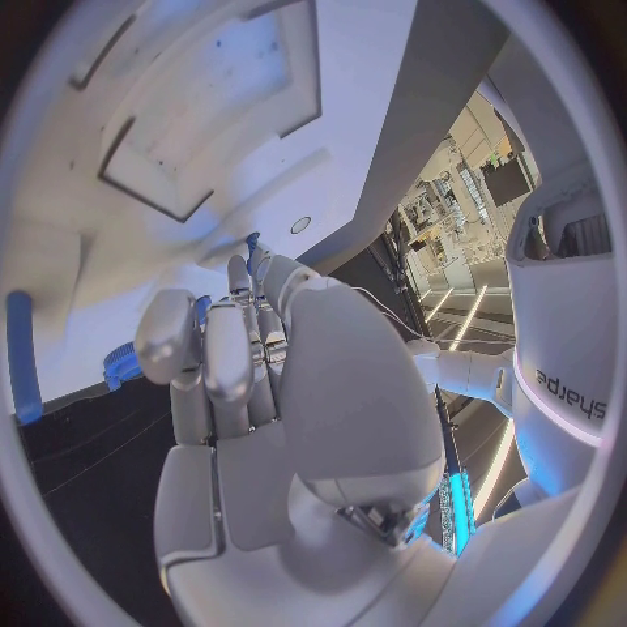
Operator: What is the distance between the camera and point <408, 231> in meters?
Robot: 2.607
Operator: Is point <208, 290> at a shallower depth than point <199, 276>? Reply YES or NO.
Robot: NO
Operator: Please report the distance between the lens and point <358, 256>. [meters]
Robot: 0.664
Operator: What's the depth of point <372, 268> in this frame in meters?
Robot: 0.664
